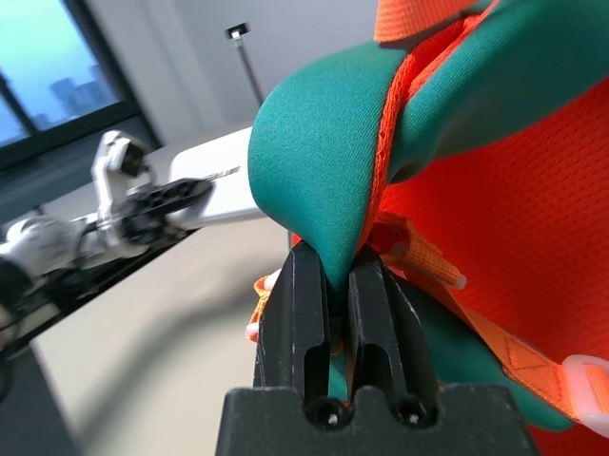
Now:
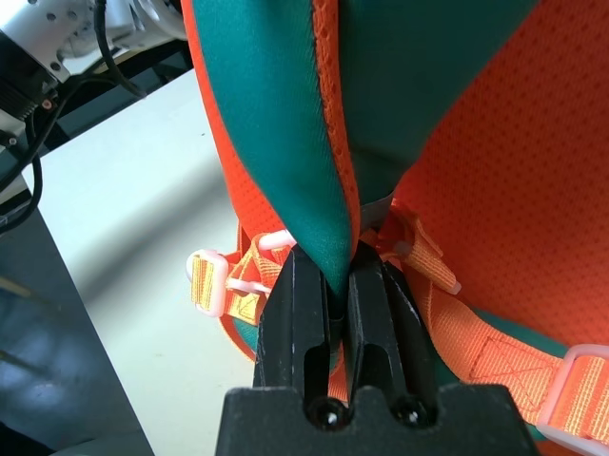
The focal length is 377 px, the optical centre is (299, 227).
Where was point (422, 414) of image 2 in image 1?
on the gripper
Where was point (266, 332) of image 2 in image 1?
on the gripper
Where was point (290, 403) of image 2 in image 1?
on the gripper
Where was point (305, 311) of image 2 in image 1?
on the gripper
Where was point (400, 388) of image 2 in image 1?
on the gripper
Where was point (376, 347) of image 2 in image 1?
on the gripper
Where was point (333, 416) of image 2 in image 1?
on the gripper
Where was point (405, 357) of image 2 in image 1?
on the gripper
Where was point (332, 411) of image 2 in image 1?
on the gripper
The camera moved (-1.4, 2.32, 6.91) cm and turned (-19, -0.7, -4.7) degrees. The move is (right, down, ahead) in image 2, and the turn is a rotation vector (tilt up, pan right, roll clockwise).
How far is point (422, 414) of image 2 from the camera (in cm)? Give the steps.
Match in image 1: it moves with the camera, so can't triangulate
Depth by eye ~ 6.2 cm
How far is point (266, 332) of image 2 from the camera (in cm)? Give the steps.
Match in image 1: it moves with the camera, so can't triangulate
Depth by eye ~ 8.3 cm
